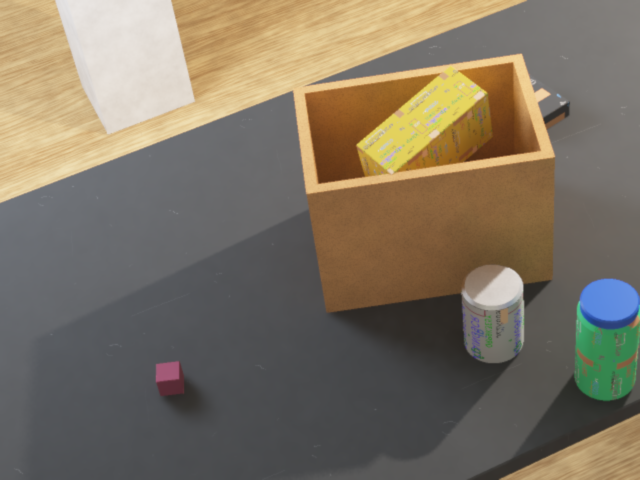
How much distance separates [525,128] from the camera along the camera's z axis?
5.574 feet

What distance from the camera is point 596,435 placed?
263.3cm

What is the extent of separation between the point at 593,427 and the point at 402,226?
33.5cm

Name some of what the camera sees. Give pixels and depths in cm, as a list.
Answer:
- jar [607, 339]: 151.6 cm
- box [430, 128]: 162.3 cm

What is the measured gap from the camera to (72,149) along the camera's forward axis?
341.0 cm

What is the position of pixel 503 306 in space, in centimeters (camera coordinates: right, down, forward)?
(21.8, 7.9, 158.5)

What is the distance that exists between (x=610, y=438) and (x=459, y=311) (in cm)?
102.3

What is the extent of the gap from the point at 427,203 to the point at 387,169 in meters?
0.068

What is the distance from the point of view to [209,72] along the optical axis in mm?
3564

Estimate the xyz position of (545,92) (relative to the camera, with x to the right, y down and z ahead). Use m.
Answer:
(0.332, -0.217, 1.961)

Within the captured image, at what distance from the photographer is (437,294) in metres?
1.747

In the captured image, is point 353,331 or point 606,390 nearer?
point 606,390

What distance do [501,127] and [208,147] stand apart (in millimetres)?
462

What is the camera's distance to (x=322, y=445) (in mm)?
1607

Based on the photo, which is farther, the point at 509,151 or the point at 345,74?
the point at 345,74

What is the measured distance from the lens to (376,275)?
1.709 metres

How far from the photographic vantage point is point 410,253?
1.686 metres

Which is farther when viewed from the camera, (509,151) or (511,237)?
(509,151)
